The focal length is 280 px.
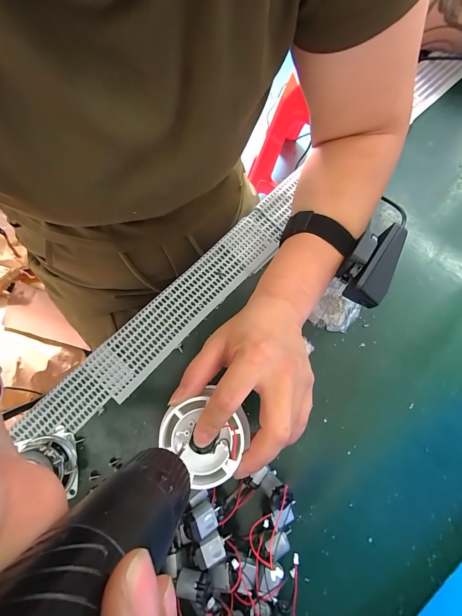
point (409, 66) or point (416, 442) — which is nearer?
point (409, 66)

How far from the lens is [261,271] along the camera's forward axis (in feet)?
0.967

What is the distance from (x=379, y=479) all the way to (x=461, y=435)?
0.087m

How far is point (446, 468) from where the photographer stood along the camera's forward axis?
0.246m

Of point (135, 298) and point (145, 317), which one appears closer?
point (145, 317)

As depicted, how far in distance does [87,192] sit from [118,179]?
2.3cm

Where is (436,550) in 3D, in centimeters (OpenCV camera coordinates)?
(17.1, 20.1, 22.9)

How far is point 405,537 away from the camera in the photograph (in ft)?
0.767

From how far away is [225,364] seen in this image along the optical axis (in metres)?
0.202

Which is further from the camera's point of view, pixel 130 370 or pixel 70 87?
pixel 130 370

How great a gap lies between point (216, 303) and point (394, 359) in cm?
18.7

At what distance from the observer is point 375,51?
19.4 cm

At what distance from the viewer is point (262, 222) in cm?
30.7

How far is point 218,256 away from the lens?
0.296 meters

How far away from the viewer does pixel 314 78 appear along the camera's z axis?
217 mm

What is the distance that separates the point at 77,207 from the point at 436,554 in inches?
15.56

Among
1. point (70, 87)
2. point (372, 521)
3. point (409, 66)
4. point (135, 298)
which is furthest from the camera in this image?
point (135, 298)

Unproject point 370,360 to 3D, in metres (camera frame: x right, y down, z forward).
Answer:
(0.138, 0.052, 0.273)

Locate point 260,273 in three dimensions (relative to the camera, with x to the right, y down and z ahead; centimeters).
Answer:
(3.1, -3.7, 29.4)

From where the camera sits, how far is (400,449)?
25.1cm

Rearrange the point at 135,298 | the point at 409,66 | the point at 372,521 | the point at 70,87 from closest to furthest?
the point at 70,87 → the point at 409,66 → the point at 372,521 → the point at 135,298

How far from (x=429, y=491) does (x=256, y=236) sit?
286 mm
